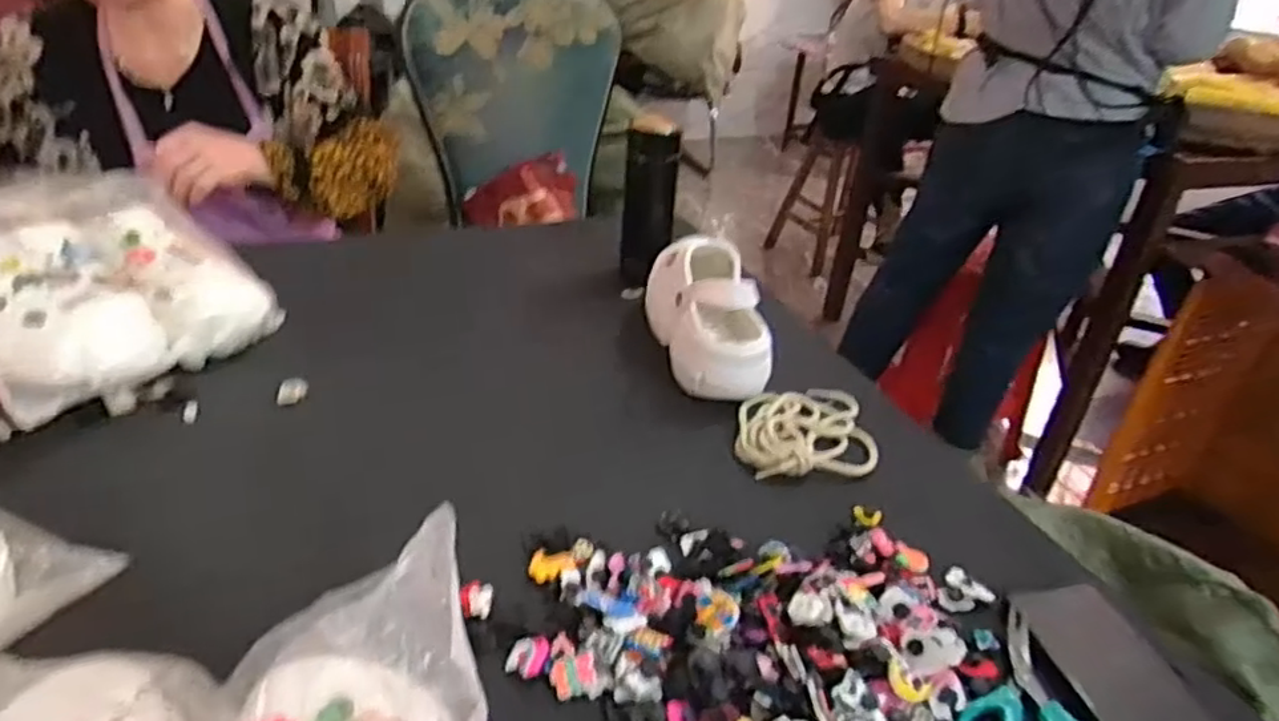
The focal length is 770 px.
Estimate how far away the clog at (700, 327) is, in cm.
79.9
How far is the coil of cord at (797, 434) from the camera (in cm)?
72.0
